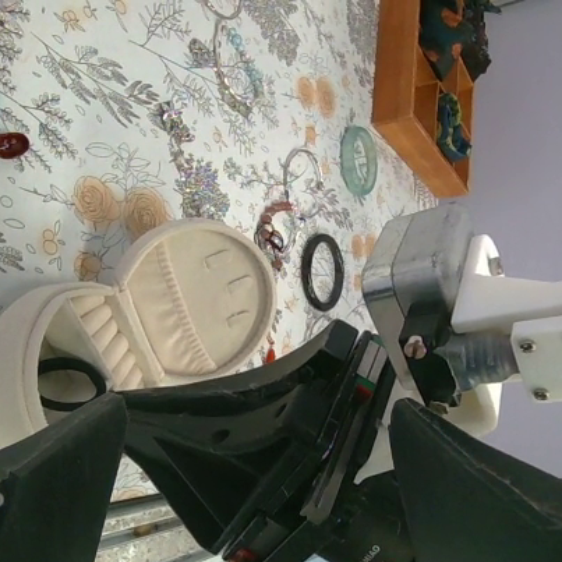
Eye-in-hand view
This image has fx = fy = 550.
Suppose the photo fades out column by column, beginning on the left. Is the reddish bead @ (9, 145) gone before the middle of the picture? yes
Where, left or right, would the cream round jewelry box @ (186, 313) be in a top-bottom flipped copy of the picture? left
